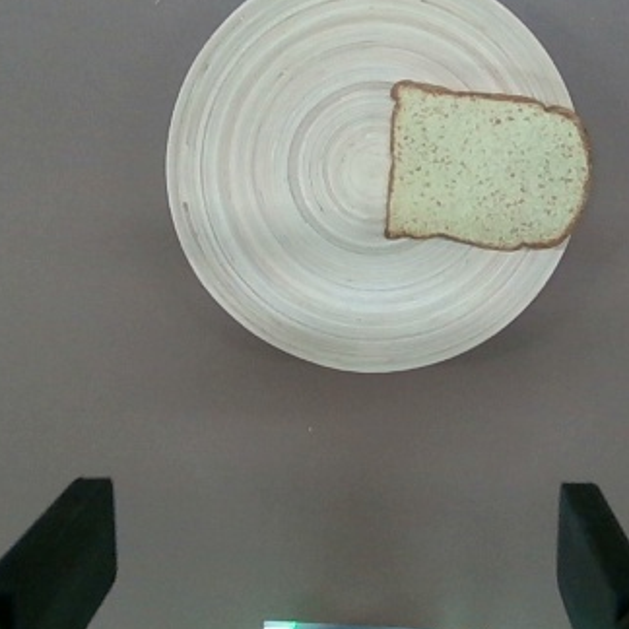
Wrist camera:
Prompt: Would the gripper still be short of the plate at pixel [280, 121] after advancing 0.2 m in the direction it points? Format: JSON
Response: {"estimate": true}

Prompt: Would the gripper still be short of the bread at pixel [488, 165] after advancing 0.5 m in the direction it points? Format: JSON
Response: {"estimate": false}

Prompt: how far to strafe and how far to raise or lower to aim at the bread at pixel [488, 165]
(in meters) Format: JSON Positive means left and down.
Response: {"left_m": -0.080, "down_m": -0.062}

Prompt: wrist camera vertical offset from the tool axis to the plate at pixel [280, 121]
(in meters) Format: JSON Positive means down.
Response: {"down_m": -0.095}

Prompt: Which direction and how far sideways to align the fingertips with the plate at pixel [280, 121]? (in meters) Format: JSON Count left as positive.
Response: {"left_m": 0.071}

